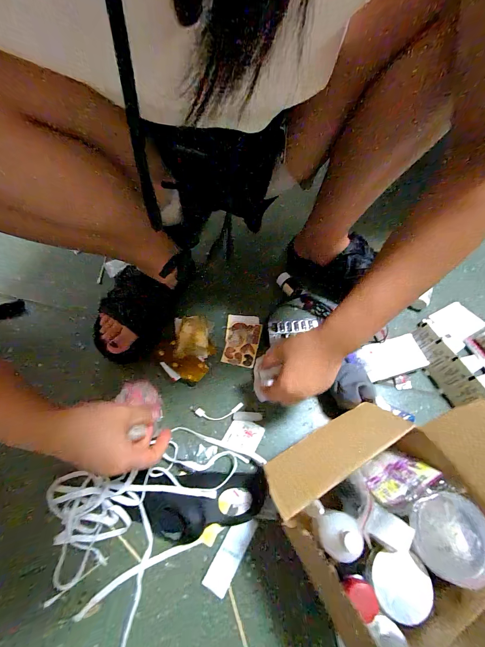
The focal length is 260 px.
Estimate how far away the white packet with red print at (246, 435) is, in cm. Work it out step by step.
Edges: (227, 429), (259, 444)
Actual size ≈ 5.4 cm
Size in the image = sqrt((259 - 227)^2 + (444 - 429)^2) = 35 px
Depth = focal length * actual size / size in the image = 260 * 5.4 / 35 = 40.1 cm
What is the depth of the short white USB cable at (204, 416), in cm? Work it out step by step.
Edges: (194, 413), (243, 406)
Actual size ≈ 8.1 cm
Size in the image = sqrt((243 - 194)^2 + (413 - 406)^2) = 49 px
Depth = focal length * actual size / size in the image = 260 * 8.1 / 49 = 43.0 cm
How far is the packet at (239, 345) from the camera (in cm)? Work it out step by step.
Edges: (245, 315), (238, 367)
Actual size ≈ 9.4 cm
Size in the image = sqrt((245 - 238)^2 + (367 - 315)^2) = 52 px
Depth = focal length * actual size / size in the image = 260 * 9.4 / 52 = 47.0 cm
